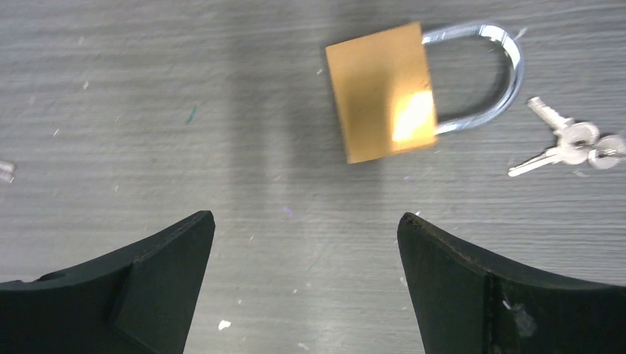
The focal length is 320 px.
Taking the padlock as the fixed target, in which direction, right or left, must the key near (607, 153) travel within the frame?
left
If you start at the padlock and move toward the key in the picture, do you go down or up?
down
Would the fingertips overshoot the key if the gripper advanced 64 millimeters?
yes
